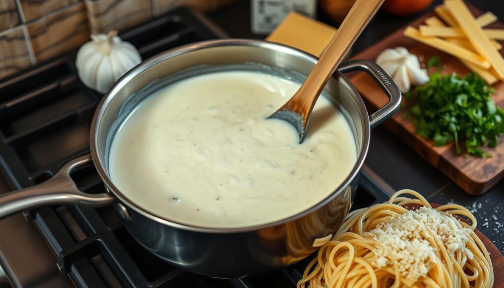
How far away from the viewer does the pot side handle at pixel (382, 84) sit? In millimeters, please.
793 mm
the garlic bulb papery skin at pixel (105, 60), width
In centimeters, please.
6.2 cm
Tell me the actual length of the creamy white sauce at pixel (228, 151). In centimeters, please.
21.2 cm
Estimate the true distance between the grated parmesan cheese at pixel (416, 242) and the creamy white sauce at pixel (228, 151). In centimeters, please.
18.1 cm
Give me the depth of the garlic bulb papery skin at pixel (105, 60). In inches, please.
36.0 in
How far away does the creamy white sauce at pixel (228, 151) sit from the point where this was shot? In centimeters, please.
80.4 cm
